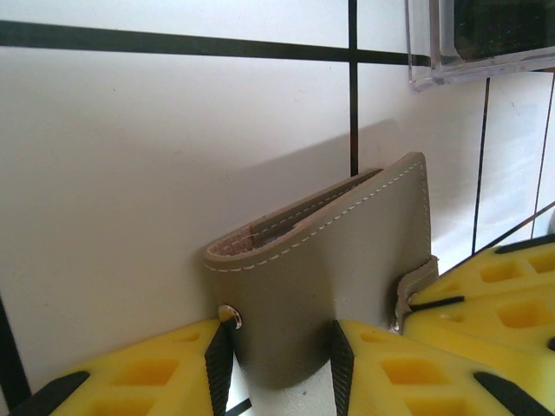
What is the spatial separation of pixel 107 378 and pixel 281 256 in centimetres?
4.1

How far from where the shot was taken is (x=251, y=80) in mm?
86

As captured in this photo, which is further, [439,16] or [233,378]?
[439,16]

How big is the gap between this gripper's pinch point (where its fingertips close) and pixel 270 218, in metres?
0.03

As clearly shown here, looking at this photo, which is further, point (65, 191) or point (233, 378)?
point (233, 378)

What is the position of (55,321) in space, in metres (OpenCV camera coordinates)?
(-0.044, 0.022, 0.068)

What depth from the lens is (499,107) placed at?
17.8 cm

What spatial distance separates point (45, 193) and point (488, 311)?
0.10 m

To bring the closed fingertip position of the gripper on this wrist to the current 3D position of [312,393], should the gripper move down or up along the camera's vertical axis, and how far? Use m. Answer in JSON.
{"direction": "down", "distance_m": 0.018}

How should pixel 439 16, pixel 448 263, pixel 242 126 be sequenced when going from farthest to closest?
pixel 448 263 → pixel 439 16 → pixel 242 126

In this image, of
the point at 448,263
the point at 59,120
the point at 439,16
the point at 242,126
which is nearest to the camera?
the point at 59,120

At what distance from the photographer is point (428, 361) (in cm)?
6.8

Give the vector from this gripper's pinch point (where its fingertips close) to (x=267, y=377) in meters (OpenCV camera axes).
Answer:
(-0.004, 0.009, -0.005)

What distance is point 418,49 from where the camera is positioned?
4.89 inches

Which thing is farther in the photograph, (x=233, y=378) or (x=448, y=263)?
(x=448, y=263)

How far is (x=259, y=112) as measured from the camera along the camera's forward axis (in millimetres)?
89

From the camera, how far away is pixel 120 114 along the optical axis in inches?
2.70

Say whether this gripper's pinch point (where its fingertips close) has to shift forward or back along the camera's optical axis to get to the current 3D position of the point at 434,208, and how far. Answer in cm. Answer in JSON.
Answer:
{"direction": "forward", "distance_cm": 6.0}

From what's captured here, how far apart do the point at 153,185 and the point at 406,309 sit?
8.3 cm

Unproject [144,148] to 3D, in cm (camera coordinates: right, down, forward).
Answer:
(-2.8, -1.3, 7.3)

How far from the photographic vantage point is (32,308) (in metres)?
0.07

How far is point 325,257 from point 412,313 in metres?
0.04

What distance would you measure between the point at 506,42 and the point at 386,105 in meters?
0.04

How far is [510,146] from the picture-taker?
0.645 ft

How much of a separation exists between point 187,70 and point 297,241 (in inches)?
1.80

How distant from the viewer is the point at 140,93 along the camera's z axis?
7.0 centimetres

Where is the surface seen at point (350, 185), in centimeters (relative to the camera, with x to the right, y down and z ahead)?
(2.5, -0.8, 11.2)
